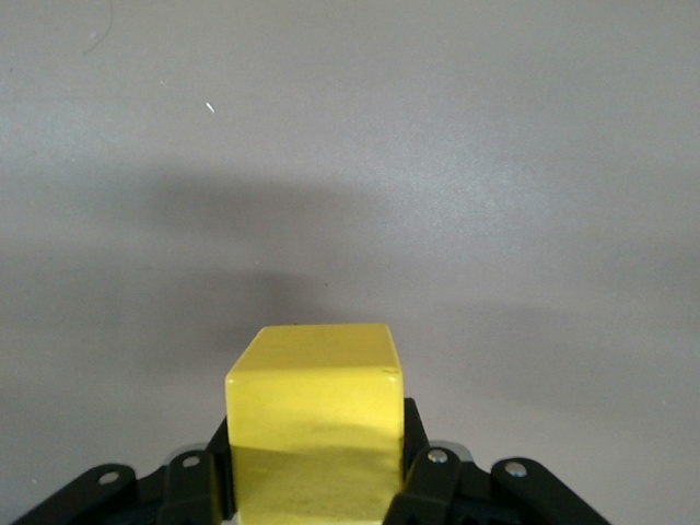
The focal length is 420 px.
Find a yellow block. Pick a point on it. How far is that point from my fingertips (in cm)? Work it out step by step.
Where the fingertips would meet: pixel (324, 418), depth ≈ 16.4 cm
Yellow block: pixel (314, 393), depth ≈ 11.8 cm
Ahead = object depth - fingertip depth = 11.8 - 16.4 = -4.6 cm
Right of the fingertips ≈ 0.0 cm
Down from the fingertips ≈ -2.4 cm
Distance = sqrt(ahead^2 + right^2 + down^2) = sqrt((-4.6)^2 + 0.0^2 + (-2.4)^2) = 5.2 cm
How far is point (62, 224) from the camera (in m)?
0.26
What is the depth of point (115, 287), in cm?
27.0
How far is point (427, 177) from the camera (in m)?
0.26
